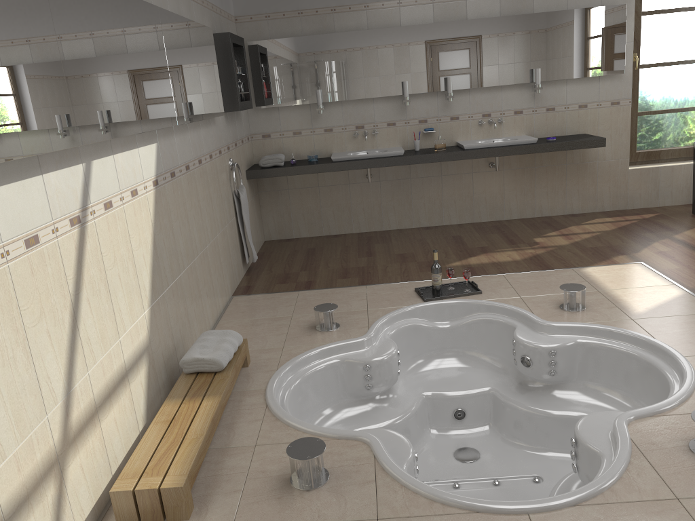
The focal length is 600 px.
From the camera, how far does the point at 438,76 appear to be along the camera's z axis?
557 cm

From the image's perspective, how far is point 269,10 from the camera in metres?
5.51

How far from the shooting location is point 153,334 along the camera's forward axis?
286cm

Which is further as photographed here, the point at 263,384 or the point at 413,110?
the point at 413,110

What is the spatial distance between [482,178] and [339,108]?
156 cm

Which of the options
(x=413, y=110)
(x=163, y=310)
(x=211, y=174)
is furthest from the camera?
(x=413, y=110)

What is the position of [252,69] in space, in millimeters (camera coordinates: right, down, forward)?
(-877, -1770, 5575)

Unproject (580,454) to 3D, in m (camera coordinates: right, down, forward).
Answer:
(0.96, 0.80, 2.47)

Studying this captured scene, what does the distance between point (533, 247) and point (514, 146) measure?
3.14ft

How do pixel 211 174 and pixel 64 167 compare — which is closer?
pixel 64 167

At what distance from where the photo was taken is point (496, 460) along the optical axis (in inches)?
131

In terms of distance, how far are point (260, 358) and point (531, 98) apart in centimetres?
383

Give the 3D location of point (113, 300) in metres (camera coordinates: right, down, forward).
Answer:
(-0.95, 0.16, 2.45)

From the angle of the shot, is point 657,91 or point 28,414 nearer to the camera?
point 28,414

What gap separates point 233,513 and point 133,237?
1287 millimetres

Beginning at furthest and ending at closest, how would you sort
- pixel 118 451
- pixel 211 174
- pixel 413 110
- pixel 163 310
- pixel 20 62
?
pixel 413 110
pixel 211 174
pixel 163 310
pixel 118 451
pixel 20 62

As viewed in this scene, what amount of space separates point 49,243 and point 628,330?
111 inches

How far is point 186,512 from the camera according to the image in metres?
2.11

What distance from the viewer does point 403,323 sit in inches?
150

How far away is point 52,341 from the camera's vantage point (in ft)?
6.46

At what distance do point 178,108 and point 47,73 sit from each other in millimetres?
1396

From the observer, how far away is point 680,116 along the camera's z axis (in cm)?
590

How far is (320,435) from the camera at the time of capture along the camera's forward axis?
2558 mm
